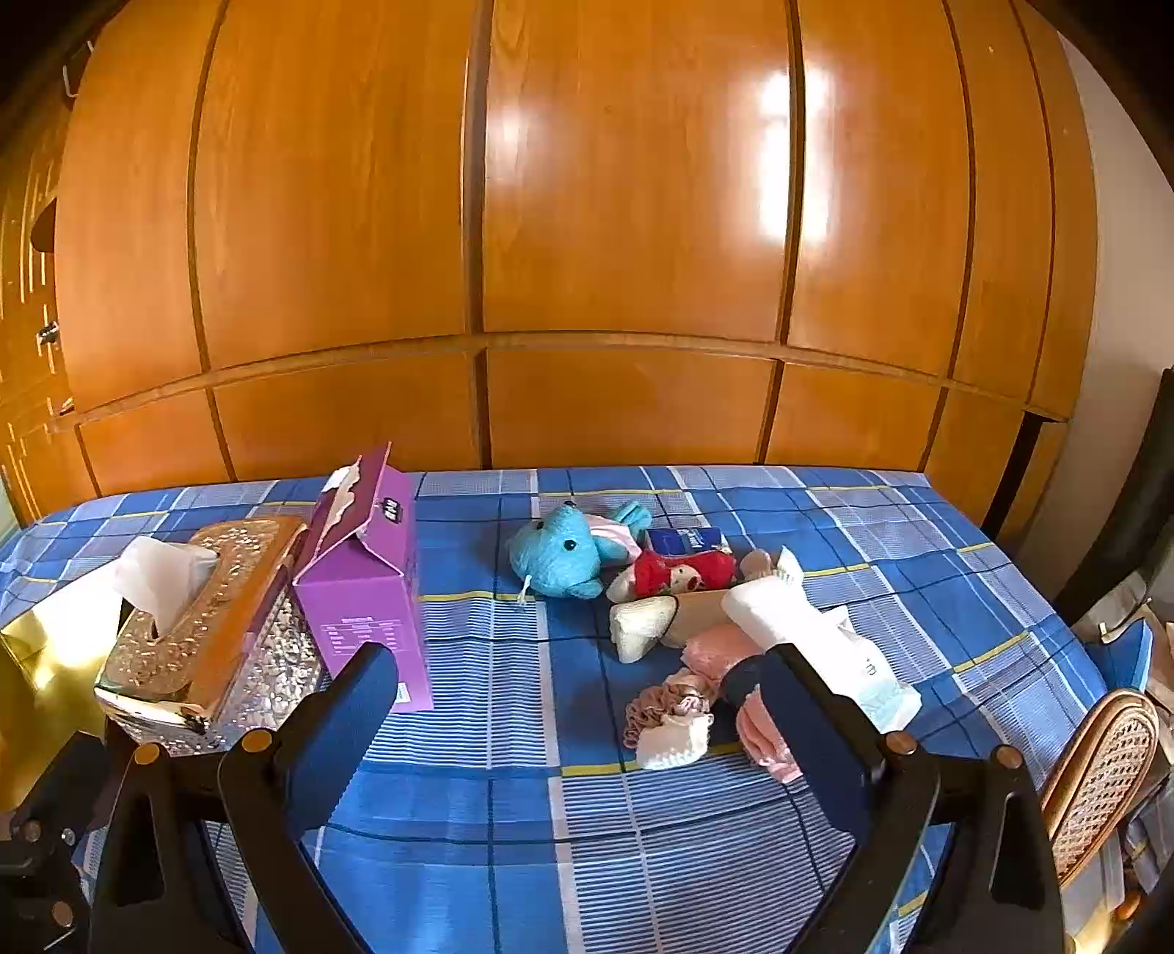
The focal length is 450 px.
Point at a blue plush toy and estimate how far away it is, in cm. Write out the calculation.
Position in the image: (562, 550)
Endpoints: (580, 511), (580, 598)
Size in the image = 598 - 511 = 87 px
True size ~ 6.8 cm
Depth = focal length * true size / size in the image = 450 * 6.8 / 87 = 35.2 cm
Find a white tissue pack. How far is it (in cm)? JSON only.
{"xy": [822, 645], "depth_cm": 24.1}
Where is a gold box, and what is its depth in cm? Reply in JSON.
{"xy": [205, 624], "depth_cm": 17.0}
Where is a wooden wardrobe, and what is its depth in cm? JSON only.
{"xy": [624, 220], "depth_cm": 42.4}
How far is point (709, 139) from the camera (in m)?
0.370
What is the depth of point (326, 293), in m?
0.418
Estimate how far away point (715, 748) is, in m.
0.247
